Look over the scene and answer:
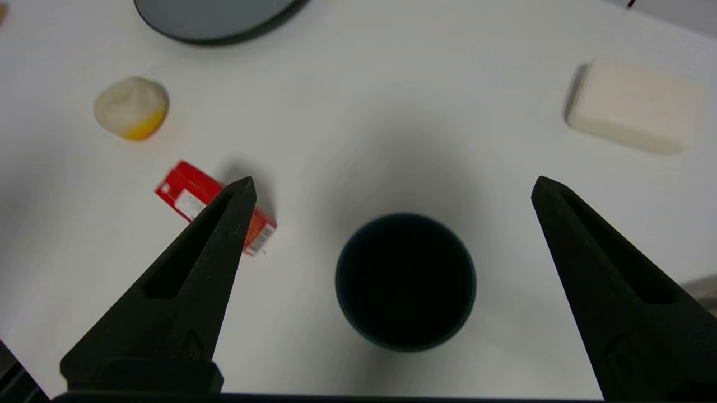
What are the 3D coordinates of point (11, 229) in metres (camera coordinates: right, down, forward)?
(-0.330, 0.022, 0.341)

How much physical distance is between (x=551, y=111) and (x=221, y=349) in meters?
0.358

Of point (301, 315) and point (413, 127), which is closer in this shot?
point (301, 315)

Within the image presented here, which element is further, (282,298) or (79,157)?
(79,157)

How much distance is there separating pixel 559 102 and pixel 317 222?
253 mm

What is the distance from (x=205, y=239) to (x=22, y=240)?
36.3 cm

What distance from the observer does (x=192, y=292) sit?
0.081m

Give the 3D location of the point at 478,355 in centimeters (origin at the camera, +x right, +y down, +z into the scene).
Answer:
(8.7, 11.1, 27.1)

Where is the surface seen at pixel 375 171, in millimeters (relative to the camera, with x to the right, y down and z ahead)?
(13, -32, 336)

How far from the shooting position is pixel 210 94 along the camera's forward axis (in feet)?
1.260

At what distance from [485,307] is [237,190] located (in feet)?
0.755

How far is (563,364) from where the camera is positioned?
263 mm

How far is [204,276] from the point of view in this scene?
8.6cm

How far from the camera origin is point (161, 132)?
1.215 ft

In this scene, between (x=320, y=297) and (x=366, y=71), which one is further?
(x=366, y=71)

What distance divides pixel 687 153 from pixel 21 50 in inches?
27.67

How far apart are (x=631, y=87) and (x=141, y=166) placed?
0.454 m

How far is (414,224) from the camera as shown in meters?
0.218

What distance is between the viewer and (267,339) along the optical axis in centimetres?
28.9

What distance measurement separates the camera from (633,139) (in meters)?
0.313

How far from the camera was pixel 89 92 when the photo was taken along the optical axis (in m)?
0.396
